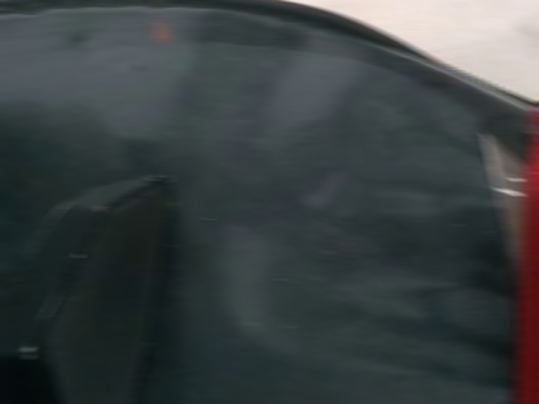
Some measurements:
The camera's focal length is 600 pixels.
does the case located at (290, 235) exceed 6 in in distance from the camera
no
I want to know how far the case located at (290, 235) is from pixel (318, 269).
around 0.3 in
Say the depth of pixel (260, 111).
around 4.6 in
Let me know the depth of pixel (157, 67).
around 4.8 in
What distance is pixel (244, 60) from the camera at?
around 4.8 in
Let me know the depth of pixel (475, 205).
around 4.1 in
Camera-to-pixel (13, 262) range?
around 4.1 in
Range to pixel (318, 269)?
around 4.0 in
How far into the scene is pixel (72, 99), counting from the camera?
around 4.7 in
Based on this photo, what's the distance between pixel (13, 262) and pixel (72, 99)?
around 1.4 in
